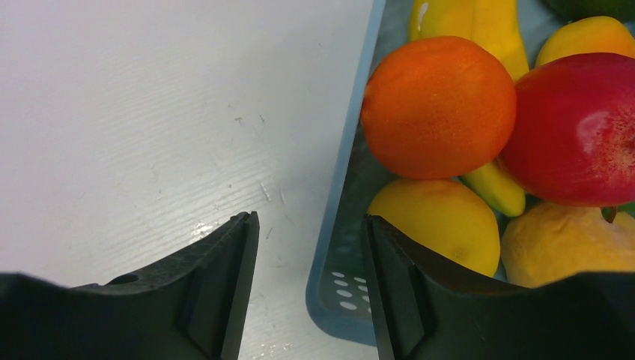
In image terms, the vertical direction the orange at (x=439, y=95) must move to reach the food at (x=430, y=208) is down.
Side of the food the gripper is on (as seen in the image): left
To be horizontally centred in the photo, the orange at (x=439, y=95) would need to move left.
